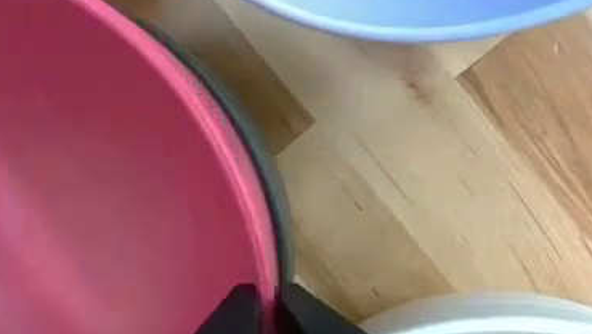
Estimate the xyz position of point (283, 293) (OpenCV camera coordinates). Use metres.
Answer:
(-0.003, 0.024, 0.097)

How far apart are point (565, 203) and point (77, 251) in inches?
6.13

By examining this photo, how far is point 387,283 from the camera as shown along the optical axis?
0.647 feet

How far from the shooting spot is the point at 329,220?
198 millimetres

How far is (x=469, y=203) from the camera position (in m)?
0.19

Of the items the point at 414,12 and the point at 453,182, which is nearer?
the point at 414,12

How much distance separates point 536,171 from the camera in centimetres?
18.2

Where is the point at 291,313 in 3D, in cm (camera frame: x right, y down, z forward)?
(-0.1, 2.5, 8.8)

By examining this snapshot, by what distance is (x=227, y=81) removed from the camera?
0.20m

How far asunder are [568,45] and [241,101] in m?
0.11

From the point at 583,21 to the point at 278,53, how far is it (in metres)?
0.09

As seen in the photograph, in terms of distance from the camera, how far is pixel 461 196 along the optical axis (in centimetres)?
18.7

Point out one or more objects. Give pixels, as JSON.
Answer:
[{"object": "black bowl", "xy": [265, 167]}]

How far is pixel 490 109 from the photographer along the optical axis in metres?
0.18

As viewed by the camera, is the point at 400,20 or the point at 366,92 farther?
the point at 366,92

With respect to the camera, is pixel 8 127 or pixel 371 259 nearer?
pixel 8 127

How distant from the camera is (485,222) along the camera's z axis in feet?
0.61

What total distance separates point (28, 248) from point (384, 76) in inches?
5.08
